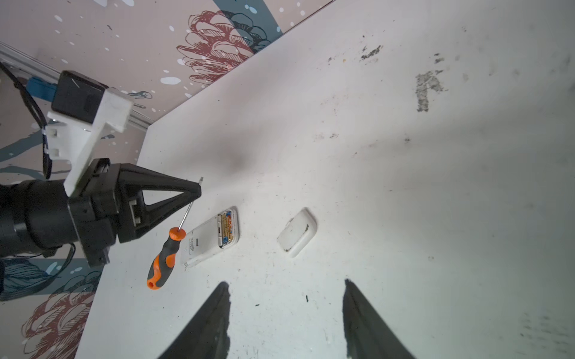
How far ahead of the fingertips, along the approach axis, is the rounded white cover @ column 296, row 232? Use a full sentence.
Looking down the gripper's axis, the fingertips are behind the rounded white cover by 12.5 cm.
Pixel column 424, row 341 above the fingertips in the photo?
No.
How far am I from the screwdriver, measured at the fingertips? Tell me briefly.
Straight-line range from the fingertips to the screwdriver: 22.0 cm.
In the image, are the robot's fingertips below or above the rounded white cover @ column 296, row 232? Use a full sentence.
The robot's fingertips appear below the rounded white cover @ column 296, row 232 in the image.
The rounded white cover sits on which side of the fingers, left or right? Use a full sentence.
Relative to the end effector, the rounded white cover falls on the right.
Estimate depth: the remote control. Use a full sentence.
The range from the camera to the remote control is 32.5 cm.
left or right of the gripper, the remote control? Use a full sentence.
Relative to the end effector, the remote control falls on the left.
